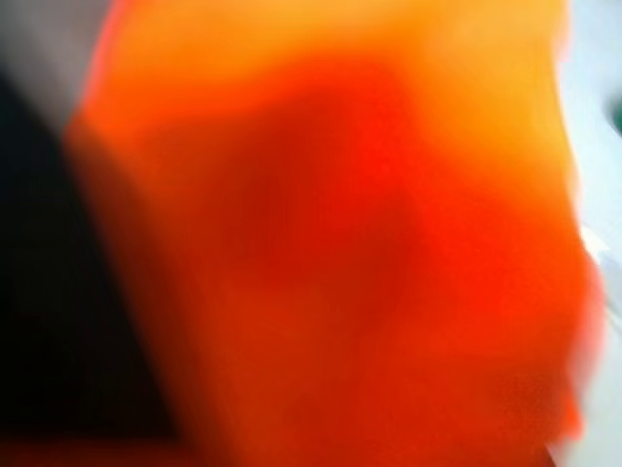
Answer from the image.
1. Less than 0.04 m from the camera: is that where the spot at pixel (311, 419) is?
No.
2. Less than 0.03 m from the camera: is that where the spot at pixel (51, 443) is?
No.
3. Less than 0.03 m from the camera: is that where the spot at pixel (197, 383) is?
No.
4. Less than 0.07 m from the camera: is that where the spot at pixel (349, 107) is?
No.
5. Less than 0.2 m from the camera: is that where the spot at pixel (259, 234) is?
Yes.
